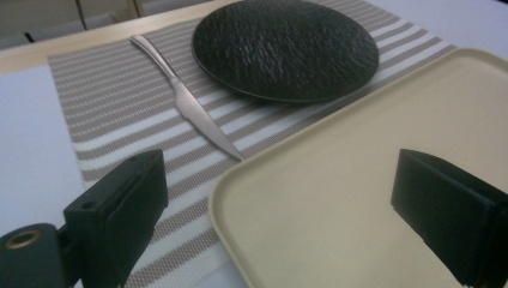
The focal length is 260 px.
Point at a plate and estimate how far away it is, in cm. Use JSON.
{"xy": [283, 49], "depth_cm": 30.4}
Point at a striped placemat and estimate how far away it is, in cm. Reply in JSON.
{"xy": [124, 119], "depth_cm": 24.0}
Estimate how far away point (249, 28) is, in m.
0.33
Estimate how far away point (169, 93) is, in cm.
26.5
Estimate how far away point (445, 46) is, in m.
0.34
